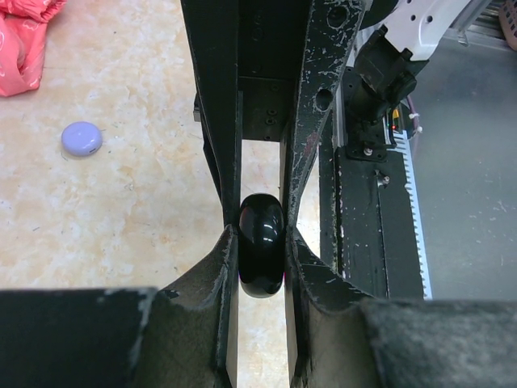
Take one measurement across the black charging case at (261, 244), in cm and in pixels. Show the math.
True size ~ 4.6 cm
Edges: (261, 193), (261, 297)
Size in the image = 297 - 193 = 104 px
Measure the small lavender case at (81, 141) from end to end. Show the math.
True size ~ 4.8 cm
Edges: (81, 121), (81, 156)
Size in the image = 156 - 121 = 35 px
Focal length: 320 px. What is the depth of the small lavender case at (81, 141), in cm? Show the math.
Depth = focal length * true size / size in the image = 320 * 4.8 / 35 = 43.9 cm
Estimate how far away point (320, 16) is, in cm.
12.0
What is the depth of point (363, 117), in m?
0.518
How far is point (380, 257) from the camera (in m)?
0.439
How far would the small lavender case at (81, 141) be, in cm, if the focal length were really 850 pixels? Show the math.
Depth = focal length * true size / size in the image = 850 * 4.8 / 35 = 116.6 cm
